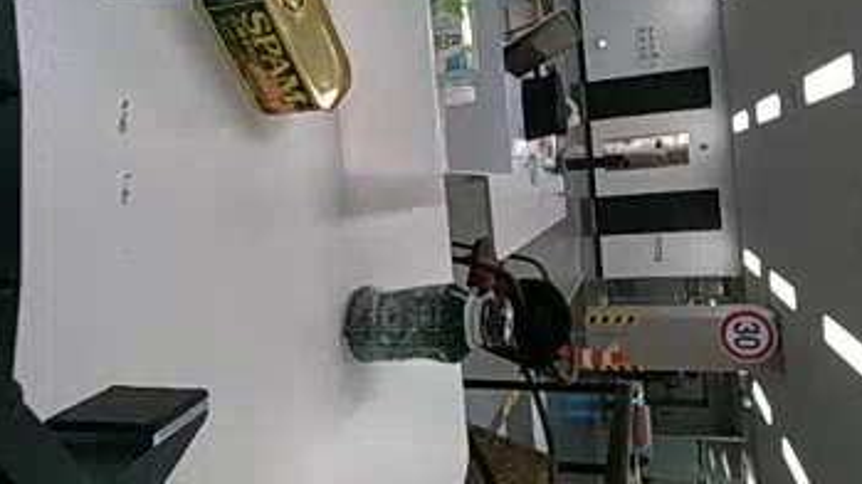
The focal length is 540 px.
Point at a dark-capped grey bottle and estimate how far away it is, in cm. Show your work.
Location: (428, 322)
Edge pixels: (344, 323), (512, 323)
Apparent span = 512 − 344 = 168 px
True span ≈ 13.8 cm
Distance = focal length × true span ÷ apparent span = 540 × 13.8 ÷ 168 = 44.4 cm
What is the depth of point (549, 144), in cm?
201.8
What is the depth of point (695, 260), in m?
7.358
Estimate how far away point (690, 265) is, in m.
7.383
